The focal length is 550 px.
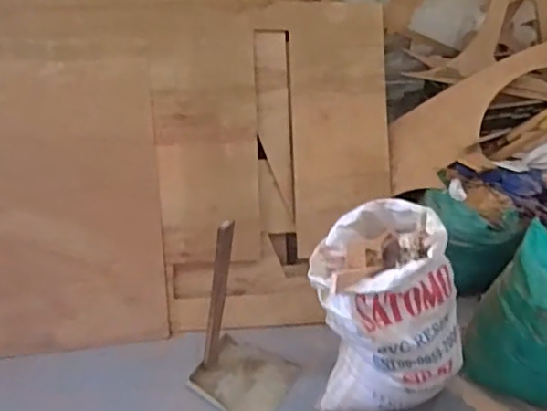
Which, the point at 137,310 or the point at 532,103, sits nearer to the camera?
the point at 137,310

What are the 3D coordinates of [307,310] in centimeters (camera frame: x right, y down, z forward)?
(12.3, 38.4, 200.9)

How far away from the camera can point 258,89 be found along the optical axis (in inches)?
81.61

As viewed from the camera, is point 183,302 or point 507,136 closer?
point 183,302

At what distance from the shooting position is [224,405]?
1742 mm

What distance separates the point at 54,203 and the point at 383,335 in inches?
51.48

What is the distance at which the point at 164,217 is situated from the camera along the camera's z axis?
1990mm

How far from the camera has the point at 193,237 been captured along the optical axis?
1.999 m

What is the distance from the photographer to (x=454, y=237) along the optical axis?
1.960 metres

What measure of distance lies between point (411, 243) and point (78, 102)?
4.243 feet

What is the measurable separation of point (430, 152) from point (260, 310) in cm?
89.7

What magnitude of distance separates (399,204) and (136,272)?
991 millimetres

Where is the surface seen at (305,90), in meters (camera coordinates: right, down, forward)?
(0.121, -0.436, 2.097)

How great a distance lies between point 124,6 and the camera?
203.0 cm

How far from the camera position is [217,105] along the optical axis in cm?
206.7

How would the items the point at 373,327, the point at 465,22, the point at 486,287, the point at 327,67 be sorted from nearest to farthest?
the point at 373,327 → the point at 486,287 → the point at 327,67 → the point at 465,22

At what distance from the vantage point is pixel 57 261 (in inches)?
80.80

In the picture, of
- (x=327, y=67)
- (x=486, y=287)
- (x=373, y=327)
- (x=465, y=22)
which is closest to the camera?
(x=373, y=327)

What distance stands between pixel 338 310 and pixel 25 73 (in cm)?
138.9

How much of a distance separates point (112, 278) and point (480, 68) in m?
1.625

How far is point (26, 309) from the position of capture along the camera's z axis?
6.638 ft

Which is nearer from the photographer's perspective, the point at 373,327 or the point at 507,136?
the point at 373,327

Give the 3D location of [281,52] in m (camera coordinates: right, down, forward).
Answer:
(0.031, -0.580, 2.087)
